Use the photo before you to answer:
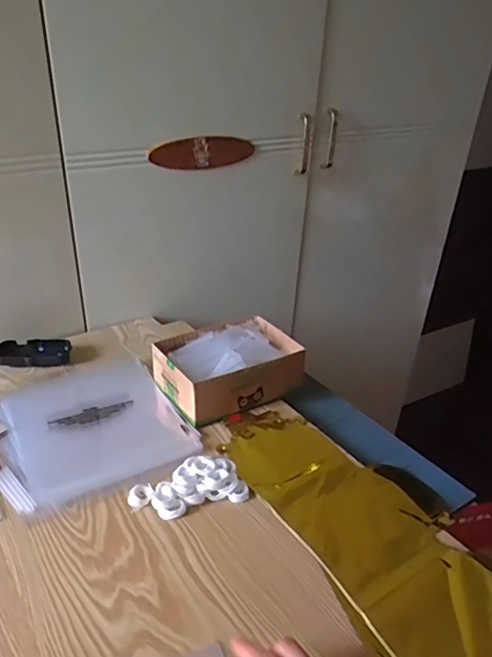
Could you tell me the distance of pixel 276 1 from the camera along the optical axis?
0.98m

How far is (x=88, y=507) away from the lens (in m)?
0.55

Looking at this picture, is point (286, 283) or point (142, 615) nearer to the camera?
point (142, 615)

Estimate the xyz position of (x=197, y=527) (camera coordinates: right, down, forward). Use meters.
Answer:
(-0.052, 0.213, 0.540)

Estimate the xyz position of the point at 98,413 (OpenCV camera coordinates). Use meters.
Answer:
(-0.203, 0.117, 0.700)

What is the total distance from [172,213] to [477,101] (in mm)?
1633

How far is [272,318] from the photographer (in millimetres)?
1127

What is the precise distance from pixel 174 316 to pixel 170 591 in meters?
0.60

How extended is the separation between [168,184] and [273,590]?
658mm

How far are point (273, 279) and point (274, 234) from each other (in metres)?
0.09

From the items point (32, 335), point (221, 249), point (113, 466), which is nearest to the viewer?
point (113, 466)

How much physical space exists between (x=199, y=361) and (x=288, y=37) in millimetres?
669

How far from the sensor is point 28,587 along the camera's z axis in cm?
46.5

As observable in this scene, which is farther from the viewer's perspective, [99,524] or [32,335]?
[32,335]

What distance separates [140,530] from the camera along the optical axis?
0.53 m

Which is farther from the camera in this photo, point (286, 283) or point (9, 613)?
point (286, 283)

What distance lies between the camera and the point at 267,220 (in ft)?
3.42

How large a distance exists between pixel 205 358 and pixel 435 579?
379mm

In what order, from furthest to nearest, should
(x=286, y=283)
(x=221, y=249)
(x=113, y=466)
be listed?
(x=286, y=283) > (x=221, y=249) > (x=113, y=466)

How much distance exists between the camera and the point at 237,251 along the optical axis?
1.03 meters

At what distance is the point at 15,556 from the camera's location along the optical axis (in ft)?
1.62

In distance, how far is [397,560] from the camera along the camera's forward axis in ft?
1.68

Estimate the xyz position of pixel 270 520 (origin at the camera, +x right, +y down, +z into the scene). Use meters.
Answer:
(0.027, 0.209, 0.553)
